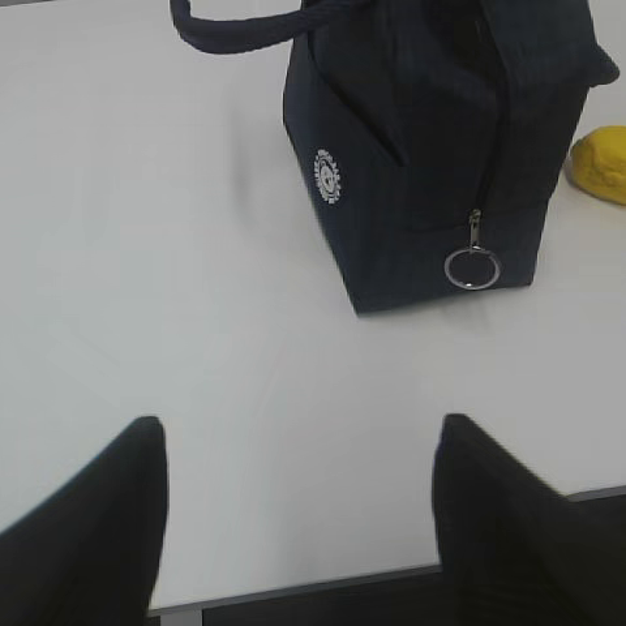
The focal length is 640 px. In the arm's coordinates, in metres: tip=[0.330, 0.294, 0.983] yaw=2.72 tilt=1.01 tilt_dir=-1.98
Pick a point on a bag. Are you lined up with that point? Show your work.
Bag: at (431, 144)
Spot straight below the gripper: below the picture
Gap right in the picture ≈ 0.064 m
Gap up in the picture ≈ 0.201 m
Picture right, in the arm's axes = (cos(yaw), sin(yaw)) = (cos(2.72), sin(2.72)) = (-0.912, 0.409)
Picture up, in the arm's axes = (-sin(yaw), cos(yaw)) = (-0.409, -0.912)
Move = gap right × picture right + gap up × picture up = 0.064 × (-0.912, 0.409) + 0.201 × (-0.409, -0.912) = (-0.141, -0.157) m
Goal = tip + move = (0.330, 0.294) + (-0.141, -0.157) = (0.189, 0.137) m
Distance to move = √((-0.141)² + (-0.157)²) = 0.211 m
Lined up (within 0.02 m)? 0.211 ≥ 0.02, so no
